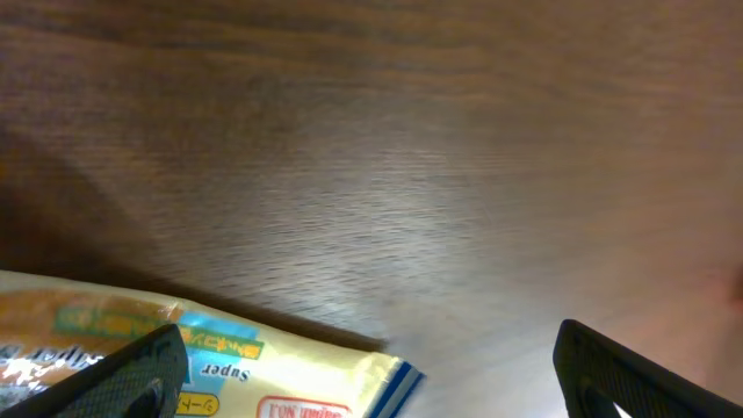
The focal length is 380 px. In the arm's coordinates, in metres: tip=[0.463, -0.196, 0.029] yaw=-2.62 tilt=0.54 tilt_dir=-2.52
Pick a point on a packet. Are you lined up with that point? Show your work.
Packet: at (267, 373)
Going straight down, the gripper lands at: (311, 272)
Offset right in the image ≈ -0.020 m
Offset up in the image ≈ -0.027 m
Image right, in the arm's axes = (cos(yaw), sin(yaw)) = (cos(-2.62), sin(-2.62)) = (-0.867, -0.498)
Image up, in the arm's axes = (-sin(yaw), cos(yaw)) = (0.498, -0.867)
Move = offset right · image right + offset up · image up = -0.020 · (-0.867, -0.498) + (-0.027) · (0.498, -0.867) = (0.004, 0.033) m
Target = tip + move = (0.463, -0.196) + (0.004, 0.033) = (0.467, -0.163) m
Distance to move = √(0.004² + 0.033²) = 0.033 m
Lined up (within 0.02 m)? 0.033 ≥ 0.02, so no
